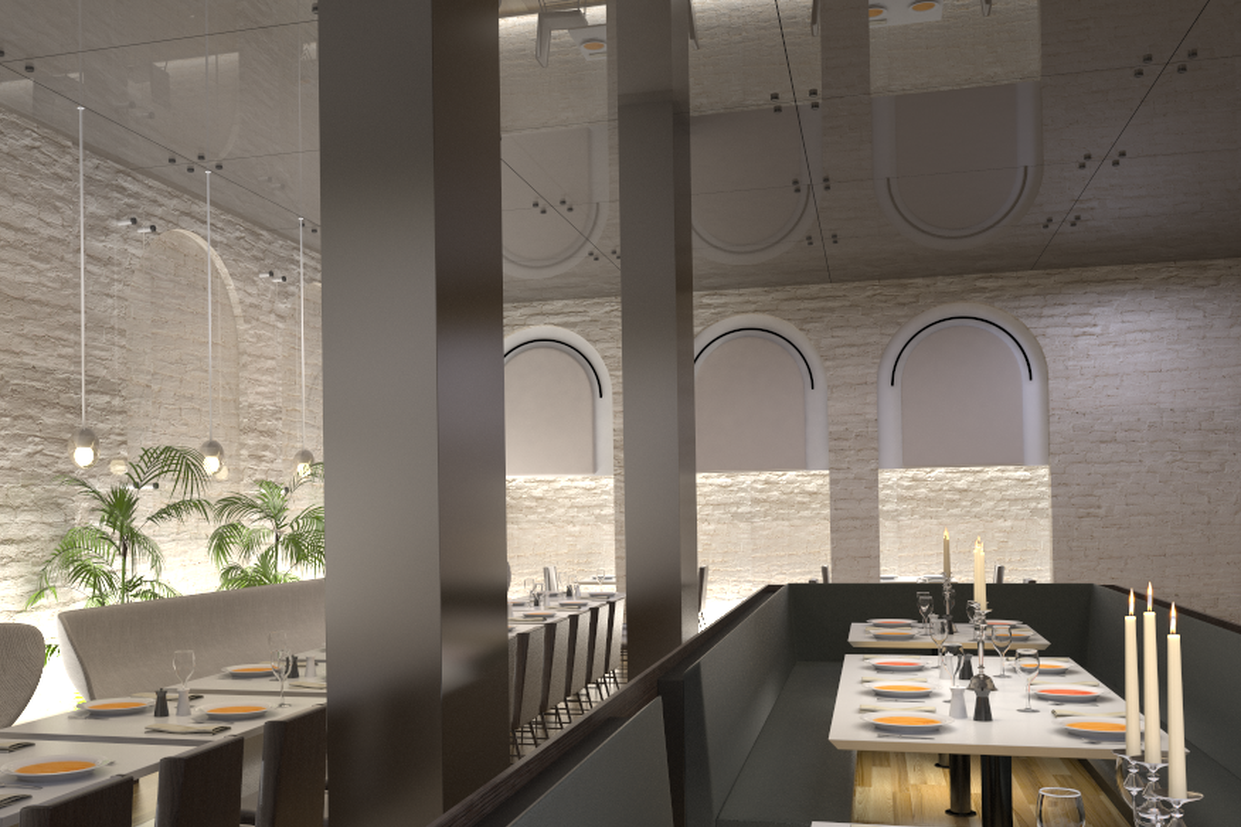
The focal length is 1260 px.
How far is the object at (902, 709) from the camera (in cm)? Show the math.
Edges: (858, 708), (936, 709)
Real size ~ 29.4 cm
Size in pixels = sqrt((936 - 858)**2 + (709 - 708)**2) = 78 px
Depth = focal length * real size / size in pixels = 1260 * 29.4 / 78 = 474.9 cm
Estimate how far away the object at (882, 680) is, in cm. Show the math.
Edges: (860, 681), (926, 679)
Real size ~ 29.4 cm
Size in pixels = sqrt((926 - 860)**2 + (681 - 679)**2) = 66 px
Depth = focal length * real size / size in pixels = 1260 * 29.4 / 66 = 561.3 cm
